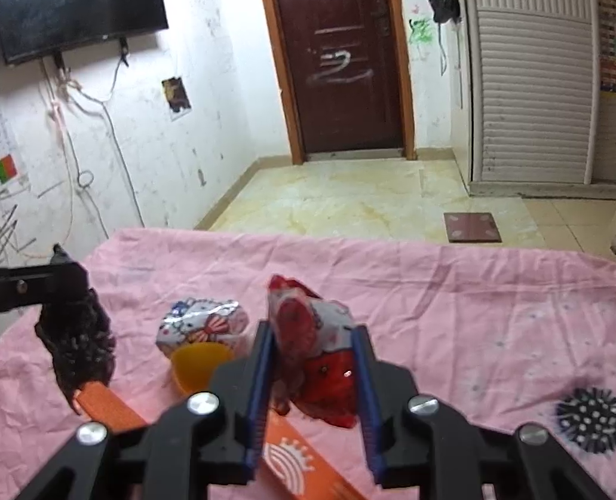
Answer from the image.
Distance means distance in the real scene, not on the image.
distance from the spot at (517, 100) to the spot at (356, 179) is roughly 1.1 m
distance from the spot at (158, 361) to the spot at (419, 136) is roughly 2.5 m
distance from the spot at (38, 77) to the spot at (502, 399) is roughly 1.4 m
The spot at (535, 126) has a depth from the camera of 1.6 m.
